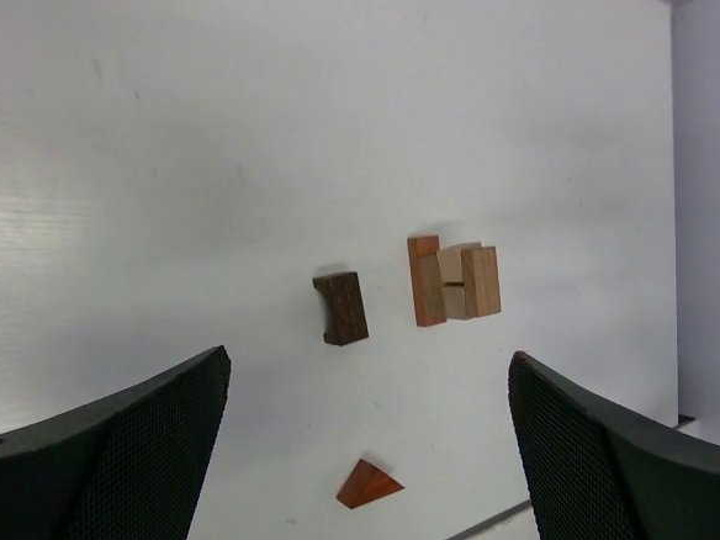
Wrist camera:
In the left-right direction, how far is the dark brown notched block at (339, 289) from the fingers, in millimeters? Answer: left 36
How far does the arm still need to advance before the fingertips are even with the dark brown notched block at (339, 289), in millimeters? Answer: 187
